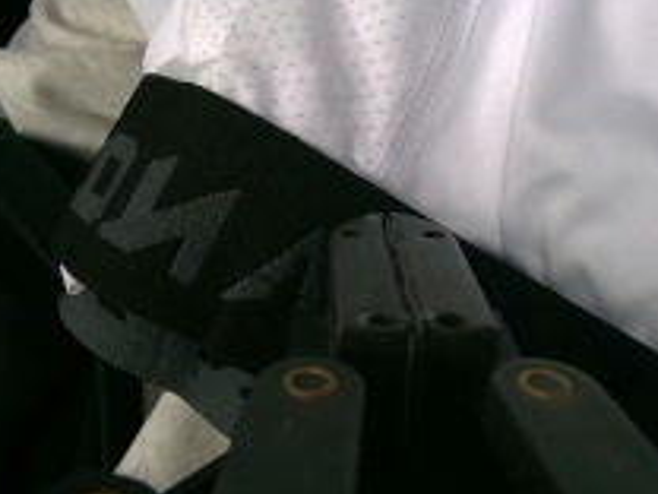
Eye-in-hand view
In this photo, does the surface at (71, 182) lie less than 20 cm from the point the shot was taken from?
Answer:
No
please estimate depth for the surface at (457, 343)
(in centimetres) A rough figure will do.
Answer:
8
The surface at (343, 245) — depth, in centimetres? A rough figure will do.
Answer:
10
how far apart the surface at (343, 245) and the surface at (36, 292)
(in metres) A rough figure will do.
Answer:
0.17
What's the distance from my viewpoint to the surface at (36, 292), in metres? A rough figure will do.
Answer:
0.24
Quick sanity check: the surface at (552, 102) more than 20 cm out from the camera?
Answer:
No
